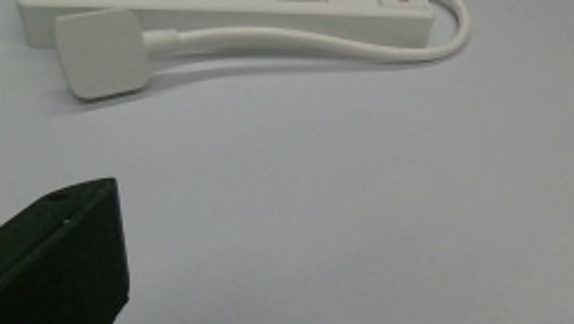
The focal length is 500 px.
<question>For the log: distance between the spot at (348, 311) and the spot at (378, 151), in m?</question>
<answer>Roughly 0.084 metres.</answer>
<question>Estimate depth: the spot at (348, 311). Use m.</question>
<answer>Roughly 0.180 metres.</answer>
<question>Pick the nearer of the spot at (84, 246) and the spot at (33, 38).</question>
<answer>The spot at (84, 246).</answer>
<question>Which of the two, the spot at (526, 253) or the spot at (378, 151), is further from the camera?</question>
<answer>The spot at (378, 151).</answer>
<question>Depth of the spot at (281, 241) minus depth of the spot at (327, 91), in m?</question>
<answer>Roughly -0.064 metres.</answer>
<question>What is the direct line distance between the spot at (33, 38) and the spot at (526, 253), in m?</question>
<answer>Roughly 0.250 metres.</answer>
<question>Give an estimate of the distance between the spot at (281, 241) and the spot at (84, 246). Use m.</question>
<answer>Roughly 0.122 metres.</answer>
